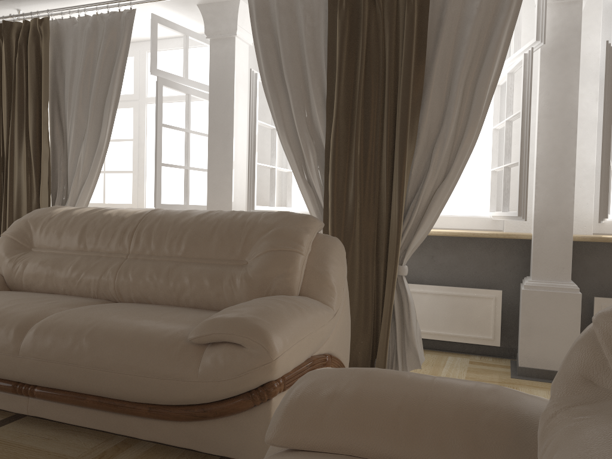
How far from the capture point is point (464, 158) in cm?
277

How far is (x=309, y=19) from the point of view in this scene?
3043mm

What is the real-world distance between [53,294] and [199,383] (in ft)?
4.04

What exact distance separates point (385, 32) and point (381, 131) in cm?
52

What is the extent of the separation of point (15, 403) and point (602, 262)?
3.16 meters

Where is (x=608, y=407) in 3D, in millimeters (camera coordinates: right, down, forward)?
(409, 240, 715)

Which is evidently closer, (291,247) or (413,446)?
(413,446)

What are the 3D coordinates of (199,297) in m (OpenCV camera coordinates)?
(-0.47, 0.30, 2.33)

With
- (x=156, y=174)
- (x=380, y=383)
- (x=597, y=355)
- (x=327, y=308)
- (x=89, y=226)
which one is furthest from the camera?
(x=156, y=174)

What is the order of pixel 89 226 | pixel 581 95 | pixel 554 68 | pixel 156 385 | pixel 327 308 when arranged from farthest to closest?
pixel 581 95 > pixel 554 68 > pixel 89 226 > pixel 327 308 > pixel 156 385

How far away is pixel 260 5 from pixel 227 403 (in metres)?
2.38

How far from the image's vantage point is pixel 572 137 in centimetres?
290

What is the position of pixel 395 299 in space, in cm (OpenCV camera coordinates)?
(49, 38, 289)

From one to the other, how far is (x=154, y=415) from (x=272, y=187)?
210cm

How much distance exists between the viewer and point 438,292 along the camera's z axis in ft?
11.2

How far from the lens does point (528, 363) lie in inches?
116

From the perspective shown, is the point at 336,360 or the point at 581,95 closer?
the point at 336,360

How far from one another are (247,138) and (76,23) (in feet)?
4.60

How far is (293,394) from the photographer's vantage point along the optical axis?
3.51ft

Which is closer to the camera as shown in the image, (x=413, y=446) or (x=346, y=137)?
(x=413, y=446)

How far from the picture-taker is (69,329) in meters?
1.98

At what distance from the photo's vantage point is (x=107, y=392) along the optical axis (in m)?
1.87

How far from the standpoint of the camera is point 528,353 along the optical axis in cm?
296
